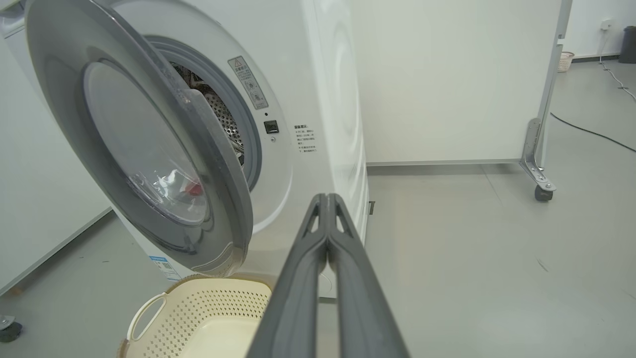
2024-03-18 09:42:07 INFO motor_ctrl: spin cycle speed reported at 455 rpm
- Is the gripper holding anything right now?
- No, it's holding nothing.
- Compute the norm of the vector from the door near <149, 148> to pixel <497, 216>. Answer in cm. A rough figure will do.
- approximately 98 centimeters
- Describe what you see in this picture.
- A white front-loading washing machine stands with its round door open above a cream plastic basket, with a white panel on a wheeled stand behind it on a grey floor.
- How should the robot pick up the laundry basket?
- Grip it by its rim or handle.
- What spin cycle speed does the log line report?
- The log line reports a spin cycle speed of 455 rpm.
